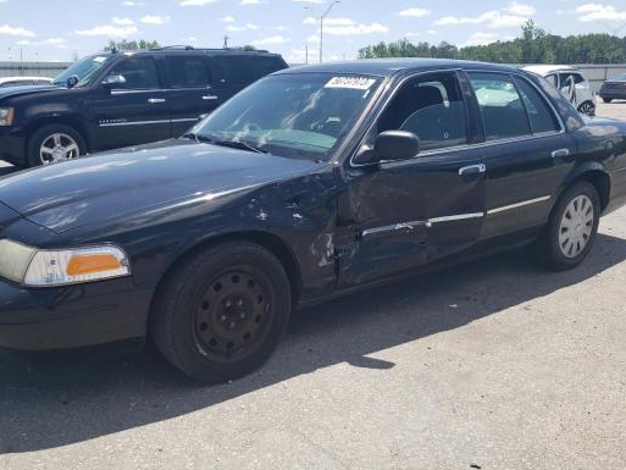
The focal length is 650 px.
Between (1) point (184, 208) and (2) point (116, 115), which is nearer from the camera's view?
(1) point (184, 208)

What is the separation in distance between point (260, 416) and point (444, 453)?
85 centimetres

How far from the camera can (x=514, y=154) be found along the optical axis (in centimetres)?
466

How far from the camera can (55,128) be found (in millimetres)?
8633

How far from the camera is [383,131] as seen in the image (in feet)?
12.8

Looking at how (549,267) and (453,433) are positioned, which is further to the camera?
(549,267)

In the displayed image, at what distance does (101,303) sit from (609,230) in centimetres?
559

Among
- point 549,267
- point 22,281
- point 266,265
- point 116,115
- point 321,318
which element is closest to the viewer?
point 22,281

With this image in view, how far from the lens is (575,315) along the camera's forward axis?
4489 millimetres

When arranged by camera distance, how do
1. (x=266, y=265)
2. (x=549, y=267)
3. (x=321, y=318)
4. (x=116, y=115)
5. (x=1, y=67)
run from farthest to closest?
1. (x=1, y=67)
2. (x=116, y=115)
3. (x=549, y=267)
4. (x=321, y=318)
5. (x=266, y=265)

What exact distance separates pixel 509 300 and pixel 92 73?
691 cm

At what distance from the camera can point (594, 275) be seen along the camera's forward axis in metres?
5.37

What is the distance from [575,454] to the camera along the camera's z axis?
9.35 feet

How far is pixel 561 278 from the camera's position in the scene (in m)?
5.26

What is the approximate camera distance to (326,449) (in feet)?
9.19

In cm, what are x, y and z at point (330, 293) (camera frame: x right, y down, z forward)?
(10, 33, 372)

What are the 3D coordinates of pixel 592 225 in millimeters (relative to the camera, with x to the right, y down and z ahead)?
(2308, -79, 5502)

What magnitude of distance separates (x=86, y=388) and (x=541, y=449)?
219cm

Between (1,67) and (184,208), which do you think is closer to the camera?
(184,208)

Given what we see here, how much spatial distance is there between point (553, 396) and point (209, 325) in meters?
1.78

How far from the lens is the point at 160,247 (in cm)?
297

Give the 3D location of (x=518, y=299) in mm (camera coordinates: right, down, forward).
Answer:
(1479, 468, 4773)

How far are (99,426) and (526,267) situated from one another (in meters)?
3.83
